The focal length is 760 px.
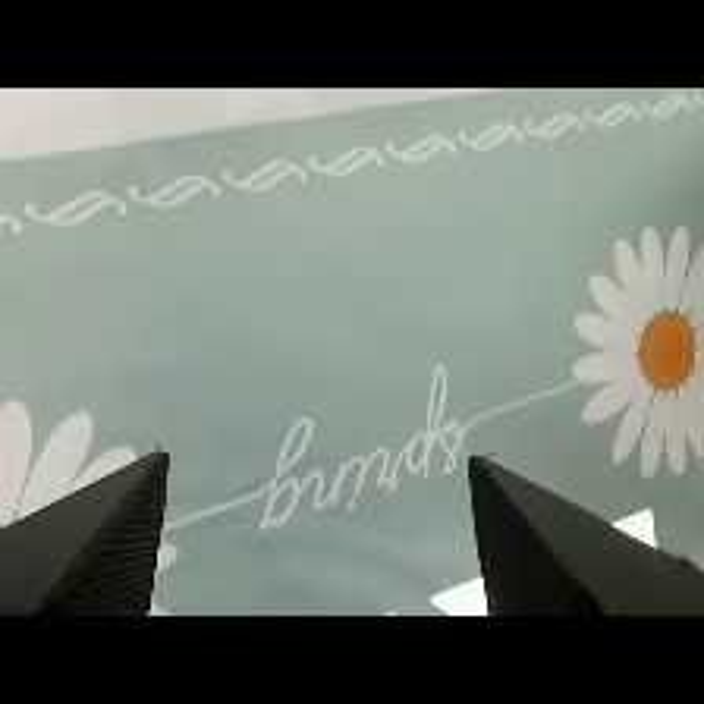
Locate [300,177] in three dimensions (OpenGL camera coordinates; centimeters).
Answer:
(-1.1, 7.1, -28.7)

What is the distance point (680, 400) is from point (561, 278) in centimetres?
9.9

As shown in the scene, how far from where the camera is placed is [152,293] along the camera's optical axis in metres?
0.27

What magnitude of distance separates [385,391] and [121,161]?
133mm

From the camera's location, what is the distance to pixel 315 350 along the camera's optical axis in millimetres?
294

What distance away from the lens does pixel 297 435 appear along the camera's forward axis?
0.29 metres

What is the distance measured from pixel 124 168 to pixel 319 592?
17.6 cm

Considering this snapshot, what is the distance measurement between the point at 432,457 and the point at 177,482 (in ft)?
0.36

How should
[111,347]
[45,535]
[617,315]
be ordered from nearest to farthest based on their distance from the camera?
1. [45,535]
2. [111,347]
3. [617,315]

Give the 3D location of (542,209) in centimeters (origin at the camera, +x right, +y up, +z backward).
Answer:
(9.6, 6.9, -33.7)

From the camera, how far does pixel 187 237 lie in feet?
0.89

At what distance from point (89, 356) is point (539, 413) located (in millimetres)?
198

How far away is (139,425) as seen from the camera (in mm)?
267

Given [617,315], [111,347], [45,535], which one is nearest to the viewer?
[45,535]

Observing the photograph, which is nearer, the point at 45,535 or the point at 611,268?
the point at 45,535

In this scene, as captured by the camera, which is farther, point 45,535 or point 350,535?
point 350,535

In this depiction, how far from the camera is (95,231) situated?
0.26 m

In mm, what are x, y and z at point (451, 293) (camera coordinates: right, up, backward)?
(52, 30, -319)

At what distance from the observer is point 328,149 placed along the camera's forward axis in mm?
291

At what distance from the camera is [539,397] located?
34.2 cm

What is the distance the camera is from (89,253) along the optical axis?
0.26 m

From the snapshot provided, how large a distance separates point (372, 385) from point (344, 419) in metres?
0.02
